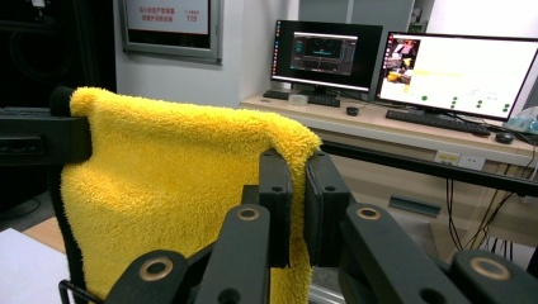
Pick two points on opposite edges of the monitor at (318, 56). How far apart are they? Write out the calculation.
Real size ~ 59.7 cm
Edge pixels: (273, 54), (374, 60)
Apparent size = sqrt((374 - 273)**2 + (60 - 54)**2) = 101 px
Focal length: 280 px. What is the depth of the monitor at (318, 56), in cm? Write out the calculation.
Depth = focal length * real size / apparent size = 280 * 59.7 / 101 = 165.5 cm
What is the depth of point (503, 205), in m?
1.111
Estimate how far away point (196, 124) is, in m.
0.109
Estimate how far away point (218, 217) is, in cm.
12.0
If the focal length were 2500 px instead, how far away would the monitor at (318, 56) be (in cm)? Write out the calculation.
Depth = focal length * real size / apparent size = 2500 * 59.7 / 101 = 1477.7 cm
